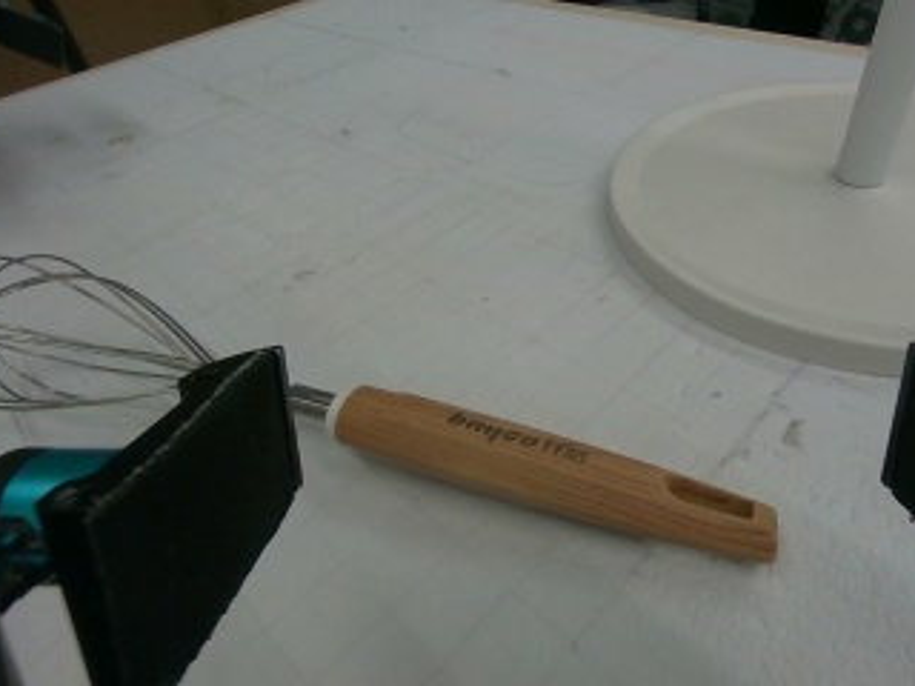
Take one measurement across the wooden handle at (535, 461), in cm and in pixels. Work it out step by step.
Actual size ≈ 1.9 cm
Edges: (524, 503), (544, 432)
Apparent size = √((544 - 524)² + (503 - 432)²) = 74 px
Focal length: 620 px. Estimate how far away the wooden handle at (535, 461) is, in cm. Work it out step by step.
Distance = focal length · actual size / apparent size = 620 · 1.9 / 74 = 15.9 cm
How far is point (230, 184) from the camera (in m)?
0.334
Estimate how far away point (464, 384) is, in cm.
20.6
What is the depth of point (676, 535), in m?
0.149
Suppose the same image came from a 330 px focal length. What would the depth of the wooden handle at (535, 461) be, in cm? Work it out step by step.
Distance = focal length · actual size / apparent size = 330 · 1.9 / 74 = 8.5 cm
